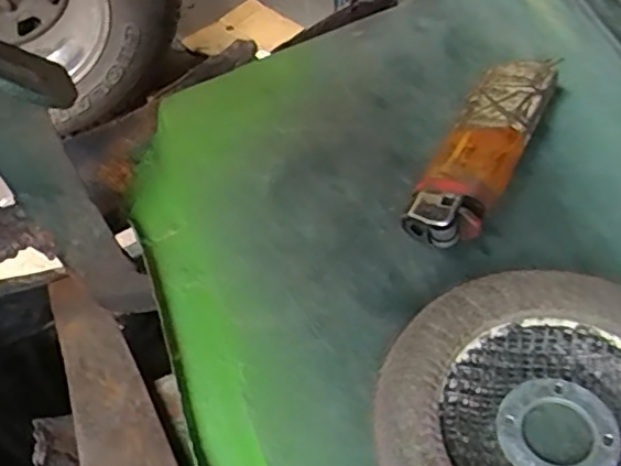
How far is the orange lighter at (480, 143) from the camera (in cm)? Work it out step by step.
Opposite edges: (536, 60), (428, 244)
True span ≈ 6.8 cm
Apparent span = √((536 - 428)² + (244 - 60)²) = 213 px
Focal length ≈ 660 px
Depth = focal length × true span / apparent span = 660 × 6.8 / 213 = 21.1 cm
